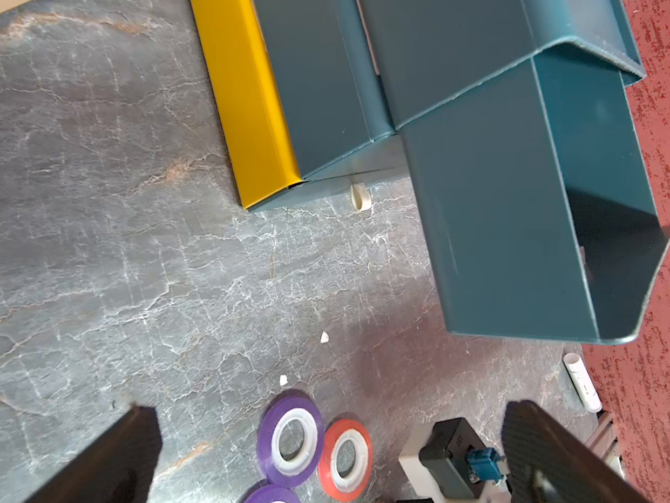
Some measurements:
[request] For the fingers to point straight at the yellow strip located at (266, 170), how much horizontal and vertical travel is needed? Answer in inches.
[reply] left 1.7, up 0.1
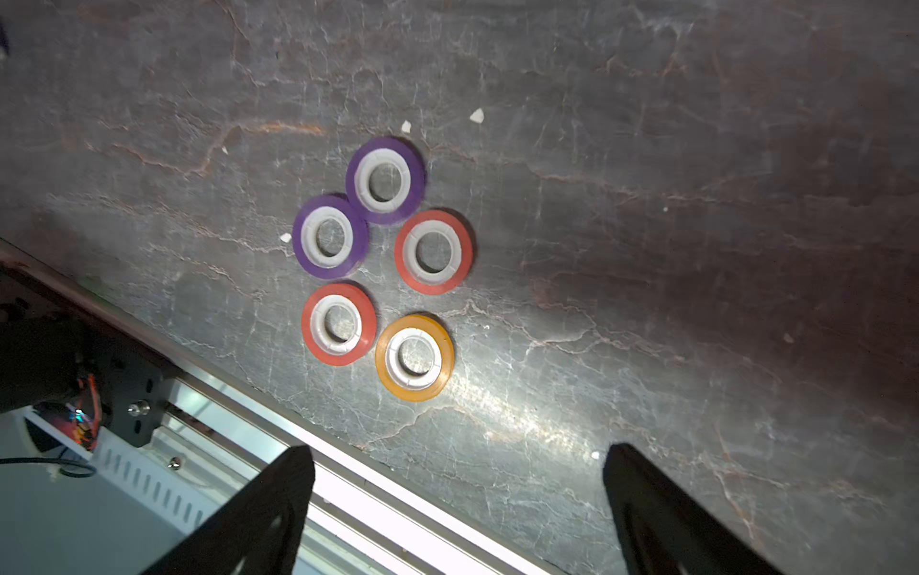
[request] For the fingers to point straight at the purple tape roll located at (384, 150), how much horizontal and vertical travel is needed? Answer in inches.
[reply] left 1.9, up 2.5
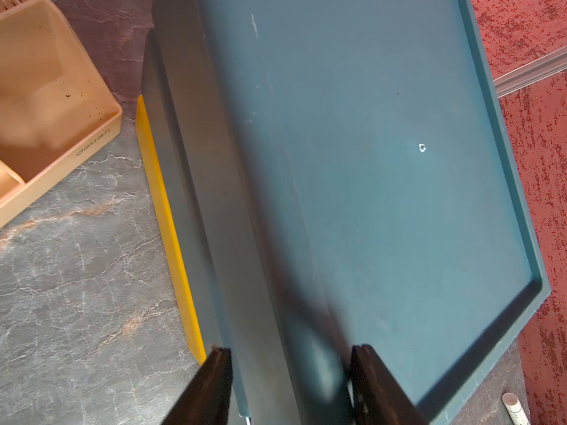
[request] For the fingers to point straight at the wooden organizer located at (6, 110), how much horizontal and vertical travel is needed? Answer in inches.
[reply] left 8.8, up 1.8
